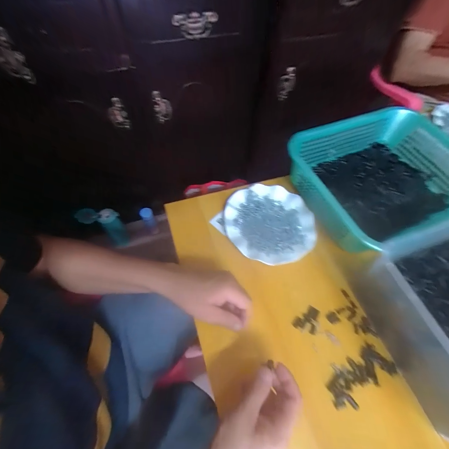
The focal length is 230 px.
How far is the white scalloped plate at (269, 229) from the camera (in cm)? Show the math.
Edges: (223, 224), (315, 224)
True span ≈ 19.4 cm
Span in the image = 315 - 223 = 92 px
Depth = focal length * true span / span in the image = 230 * 19.4 / 92 = 48.5 cm
